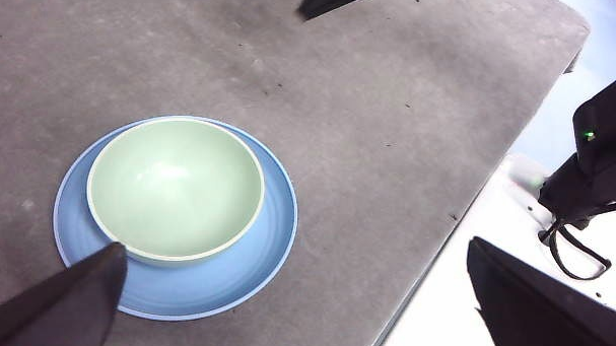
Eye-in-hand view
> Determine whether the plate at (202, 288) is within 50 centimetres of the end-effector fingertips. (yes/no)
yes
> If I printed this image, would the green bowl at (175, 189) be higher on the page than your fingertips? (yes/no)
yes
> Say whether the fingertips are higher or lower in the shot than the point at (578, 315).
higher
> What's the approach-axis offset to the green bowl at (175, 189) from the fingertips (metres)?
0.278
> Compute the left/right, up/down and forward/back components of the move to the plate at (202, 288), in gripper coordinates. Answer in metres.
0.079 to the left, 0.172 down and 0.204 forward
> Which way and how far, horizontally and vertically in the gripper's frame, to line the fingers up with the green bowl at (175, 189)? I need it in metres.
0.115 to the left and 0.119 down
